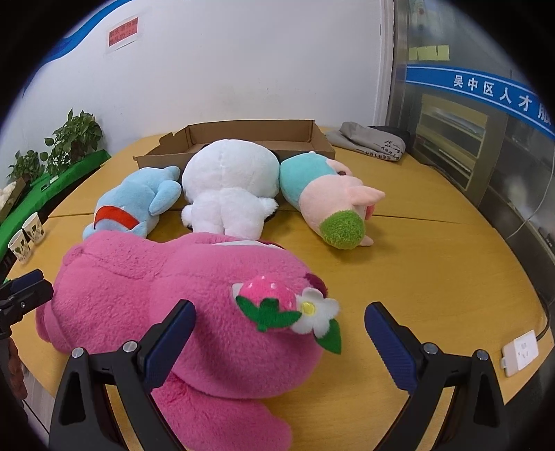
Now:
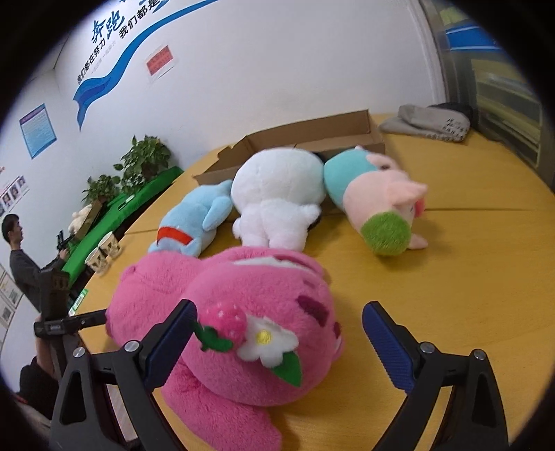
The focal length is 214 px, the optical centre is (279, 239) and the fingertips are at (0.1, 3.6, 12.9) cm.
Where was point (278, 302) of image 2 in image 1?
[293, 278]
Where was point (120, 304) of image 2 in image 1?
[69, 294]
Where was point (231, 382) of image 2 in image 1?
[248, 374]
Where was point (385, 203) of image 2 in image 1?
[346, 203]
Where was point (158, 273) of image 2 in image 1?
[117, 254]
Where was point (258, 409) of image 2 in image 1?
[261, 403]
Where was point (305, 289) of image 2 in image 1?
[306, 268]
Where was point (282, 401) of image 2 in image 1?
[298, 384]
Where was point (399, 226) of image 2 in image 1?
[358, 224]
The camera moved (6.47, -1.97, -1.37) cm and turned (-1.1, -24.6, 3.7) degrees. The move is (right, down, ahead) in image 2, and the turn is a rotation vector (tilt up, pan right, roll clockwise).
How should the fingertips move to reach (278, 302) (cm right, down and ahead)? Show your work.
In image 1: (293, 278)
Lens distortion: small
Without the rotation = (293, 278) rotated by (1.1, 24.6, -3.7) degrees = (397, 274)
Disparity in x = 397 - 278 = 119 px
Pixels from centre = 397 - 279 = 118 px
Depth = (focal length * move right - pixels from centre * move ahead) / disparity = (214 * 6.47 - 118 * (-1.37)) / 119 = (1384.58 - (-161.66)) / 119 = 1546.24 / 119 = 13.0 cm
Right of the camera = (x - centre x) * depth / focal length = (278 - 279) * 13.0 / 214 = -0.1 cm
Down from the camera = (y - centre y) * depth / focal length = (302 - 239) * 13.0 / 214 = 3.8 cm
From the fingertips = (right, down, depth) - fingertips = (-0.1, 3.8, 13.0) - (0.1, 3.6, 12.9) = (-0.2, 0.2, 0.1) cm
Between the fingers? yes
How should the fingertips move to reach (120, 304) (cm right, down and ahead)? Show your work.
In image 1: (69, 294)
Lens distortion: too large to triangulate
Depth ~ 17.4 cm
Right of the camera ~ -16.9 cm
Down from the camera ~ 7.0 cm
From the fingertips = (right, down, depth) - fingertips = (-16.9, 7.0, 17.4) - (0.1, 3.6, 12.9) = (-17.0, 3.4, 4.5) cm
Between the fingers? no
